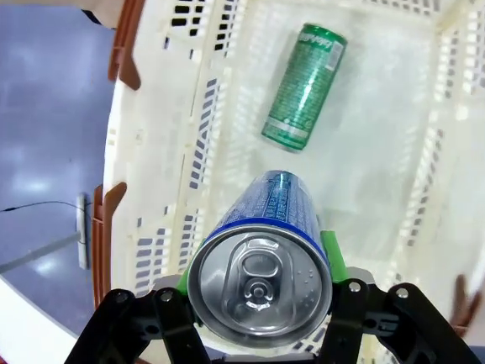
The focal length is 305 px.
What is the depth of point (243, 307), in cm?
10.7
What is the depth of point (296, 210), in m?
0.13
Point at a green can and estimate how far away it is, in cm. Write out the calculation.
Location: (304, 86)
Edge pixels: (282, 79), (326, 96)
Size in the image = √((326 - 282)² + (96 - 79)²) = 47 px
Real size ≈ 4.8 cm
Depth = focal length × real size / size in the image = 305 × 4.8 / 47 = 31.1 cm
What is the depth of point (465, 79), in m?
0.21
